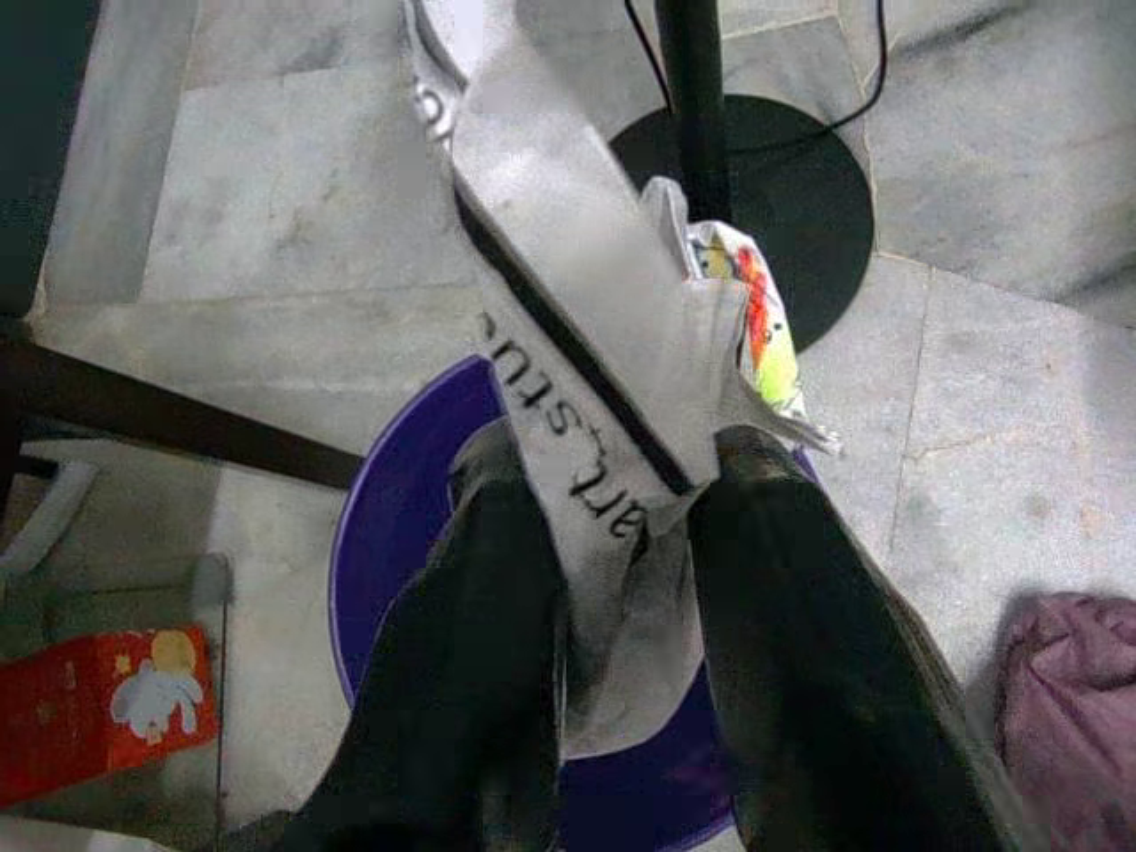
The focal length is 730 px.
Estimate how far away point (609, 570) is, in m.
0.068
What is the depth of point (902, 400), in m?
0.621
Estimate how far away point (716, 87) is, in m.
0.480
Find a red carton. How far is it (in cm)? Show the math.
Position in the image: (107, 696)
Endpoints: (76, 636), (118, 772)
Size in pixels = sqrt((118 - 76)^2 + (772 - 636)^2) = 142 px
Physical size ≈ 11.6 cm
Distance = focal length * physical size / size in pixels = 730 * 11.6 / 142 = 59.6 cm
